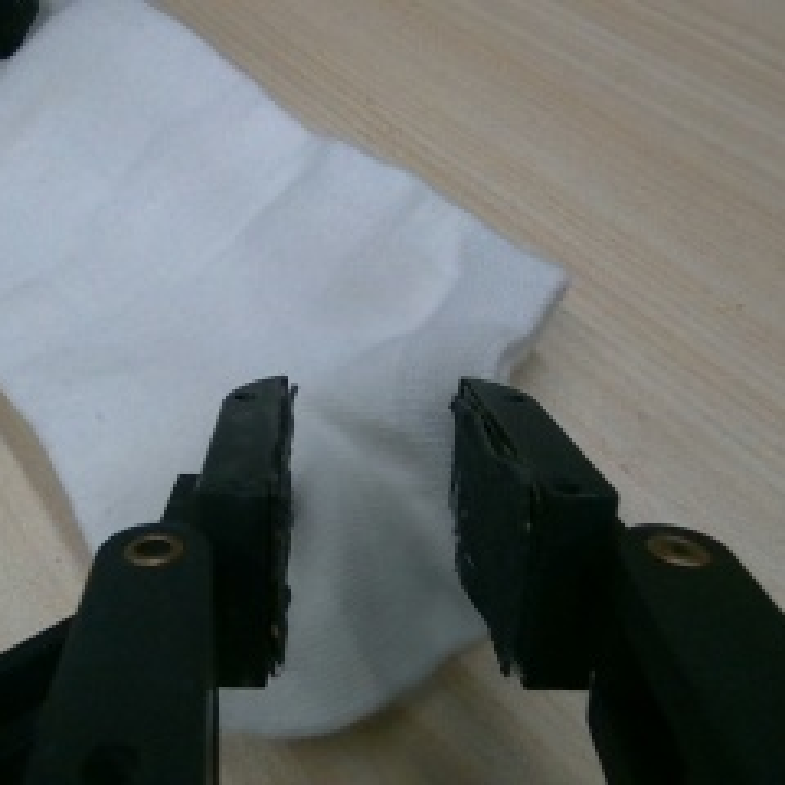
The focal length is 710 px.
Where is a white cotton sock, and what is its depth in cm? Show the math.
Position in the image: (158, 250)
Edges: (44, 442), (407, 174)
Span in the image = sqrt((407 - 44)**2 + (442 - 174)**2) = 451 px
Real span ~ 8.0 cm
Depth = focal length * real span / span in the image = 710 * 8.0 / 451 = 12.6 cm
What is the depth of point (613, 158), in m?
0.150
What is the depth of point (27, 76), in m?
0.163
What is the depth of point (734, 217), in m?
0.141
